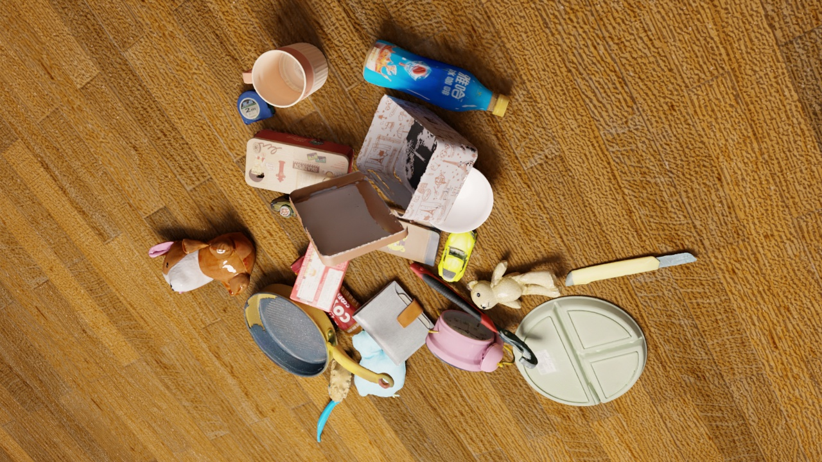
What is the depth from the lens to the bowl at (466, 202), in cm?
94.0
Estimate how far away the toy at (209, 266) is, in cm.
109.2
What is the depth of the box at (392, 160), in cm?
87.2
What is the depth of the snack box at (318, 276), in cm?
103.4
